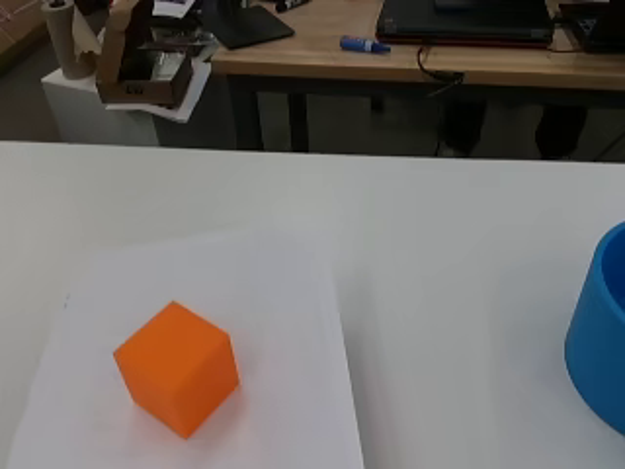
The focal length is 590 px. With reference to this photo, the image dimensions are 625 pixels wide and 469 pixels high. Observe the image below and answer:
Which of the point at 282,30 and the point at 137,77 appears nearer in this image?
the point at 282,30

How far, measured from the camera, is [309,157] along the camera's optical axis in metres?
0.773

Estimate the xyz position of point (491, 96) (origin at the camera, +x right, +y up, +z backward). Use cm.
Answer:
(36.1, 28.3, -122.5)

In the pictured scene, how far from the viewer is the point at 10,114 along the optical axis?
8.811ft

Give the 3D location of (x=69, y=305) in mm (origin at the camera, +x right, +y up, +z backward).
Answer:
(-189, -55, -460)

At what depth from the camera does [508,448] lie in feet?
1.532

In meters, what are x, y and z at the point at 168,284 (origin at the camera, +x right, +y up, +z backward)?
(-0.115, -0.039, -0.467)

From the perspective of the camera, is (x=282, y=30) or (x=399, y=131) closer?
(x=282, y=30)

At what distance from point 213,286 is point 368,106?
2293mm

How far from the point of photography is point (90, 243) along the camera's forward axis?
2.192 ft

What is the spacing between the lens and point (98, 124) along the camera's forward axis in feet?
5.685

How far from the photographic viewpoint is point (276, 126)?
247.5cm

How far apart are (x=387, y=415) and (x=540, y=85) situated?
2.990ft

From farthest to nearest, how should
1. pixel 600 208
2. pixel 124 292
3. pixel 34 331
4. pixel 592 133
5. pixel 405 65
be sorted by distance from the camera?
pixel 592 133, pixel 405 65, pixel 600 208, pixel 34 331, pixel 124 292

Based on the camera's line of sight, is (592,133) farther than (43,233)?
Yes

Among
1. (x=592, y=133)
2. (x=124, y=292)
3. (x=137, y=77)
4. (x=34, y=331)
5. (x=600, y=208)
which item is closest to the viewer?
(x=124, y=292)

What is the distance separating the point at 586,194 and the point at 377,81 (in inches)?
25.35

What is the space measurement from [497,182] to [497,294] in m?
0.182

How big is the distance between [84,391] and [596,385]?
1.271 ft

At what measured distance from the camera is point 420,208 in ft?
2.252

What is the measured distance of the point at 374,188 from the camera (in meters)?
0.718

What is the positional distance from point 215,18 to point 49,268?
95.2 centimetres

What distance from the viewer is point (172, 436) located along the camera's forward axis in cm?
36.9
